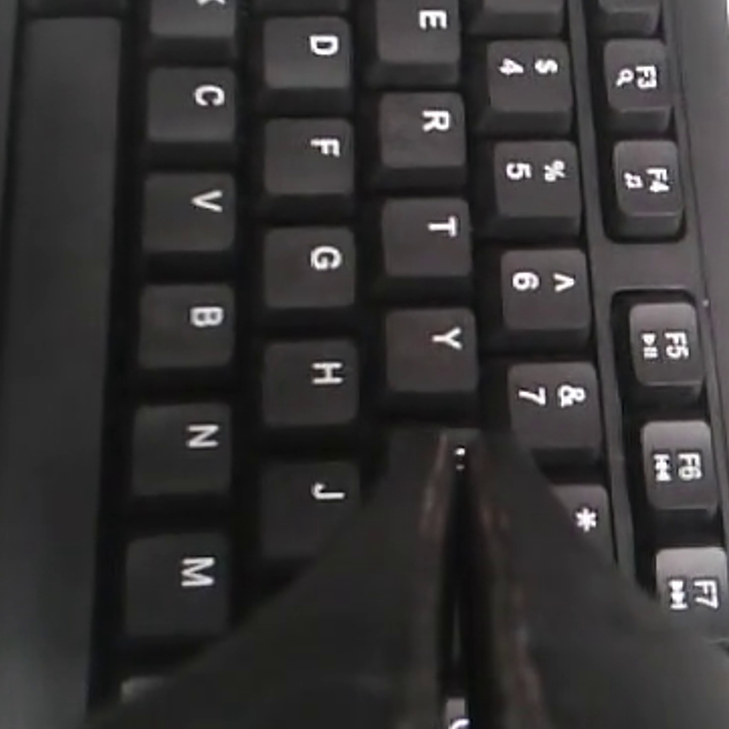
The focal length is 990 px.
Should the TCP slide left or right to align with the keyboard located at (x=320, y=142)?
Left.
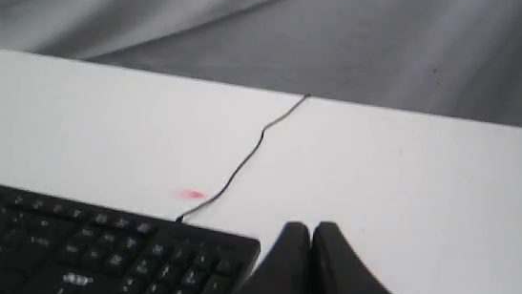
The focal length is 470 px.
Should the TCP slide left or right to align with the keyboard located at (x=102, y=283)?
Left.
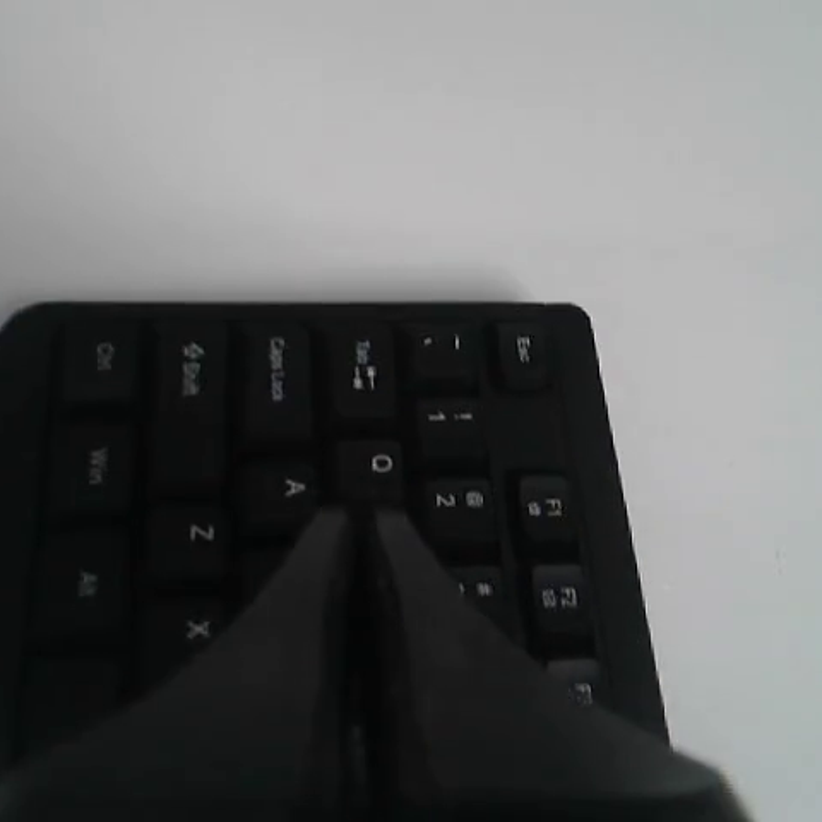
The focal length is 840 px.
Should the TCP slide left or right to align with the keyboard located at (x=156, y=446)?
Left.
